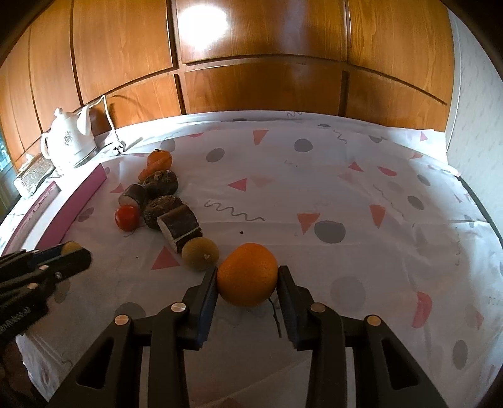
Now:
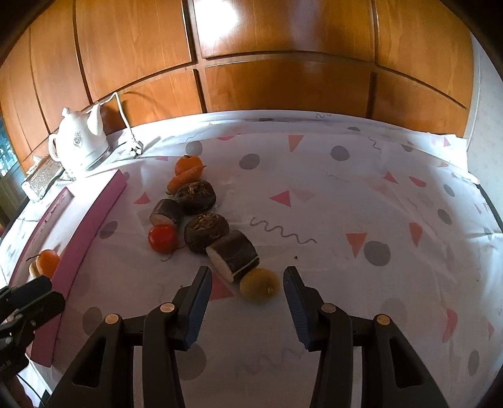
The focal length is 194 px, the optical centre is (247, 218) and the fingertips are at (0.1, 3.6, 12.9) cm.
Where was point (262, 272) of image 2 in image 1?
[201, 240]
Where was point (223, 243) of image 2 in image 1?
[168, 214]
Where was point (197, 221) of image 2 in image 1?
[155, 200]
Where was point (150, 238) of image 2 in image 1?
[116, 217]
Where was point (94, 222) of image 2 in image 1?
[73, 209]
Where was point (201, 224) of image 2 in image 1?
[158, 203]
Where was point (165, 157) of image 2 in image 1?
[142, 153]
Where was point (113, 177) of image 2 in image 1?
[94, 170]
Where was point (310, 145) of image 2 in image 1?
[274, 138]
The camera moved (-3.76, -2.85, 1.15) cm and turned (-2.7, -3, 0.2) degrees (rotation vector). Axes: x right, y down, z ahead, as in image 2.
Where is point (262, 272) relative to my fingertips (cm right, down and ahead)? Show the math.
Same point in image 1: (201, 240)
Lens distortion: small
Corrected for the turn = (201, 240) rotated by (2.7, 3, -0.2) degrees = (212, 231)
Shift in x = 212 − 262 = -50 px
Pixels from centre = 212 − 247 = -35 px
Depth = (focal length × move right − pixels from centre × move ahead) ÷ shift = (194 × (-3.76) − (-35) × 1.15) ÷ (-50) = (-729.44 − (-40.25)) ÷ (-50) = -689.19 ÷ (-50) = 13.8 cm
Right of the camera = (x − centre x) × depth ÷ focal length = (262 − 247) × 13.8 ÷ 194 = 1.1 cm
Down from the camera = (y − centre y) × depth ÷ focal length = (272 − 218) × 13.8 ÷ 194 = 3.8 cm
Offset = (right, down, depth) − fingertips = (1.1, 3.8, 13.8) − (0.1, 3.6, 12.9) = (1.0, 0.2, 0.9) cm
Between the fingers? maybe
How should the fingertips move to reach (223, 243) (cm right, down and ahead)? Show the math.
Same point in image 1: (168, 214)
Lens distortion: too large to triangulate
Depth ≈ 13.9 cm
Right of the camera = (x − centre x) × depth ÷ focal length = (223 − 247) × 13.9 ÷ 194 = -1.7 cm
Down from the camera = (y − centre y) × depth ÷ focal length = (243 − 218) × 13.9 ÷ 194 = 1.8 cm
Offset = (right, down, depth) − fingertips = (-1.7, 1.8, 13.9) − (0.1, 3.6, 12.9) = (-1.8, -1.8, 1.0) cm
Between the fingers? maybe
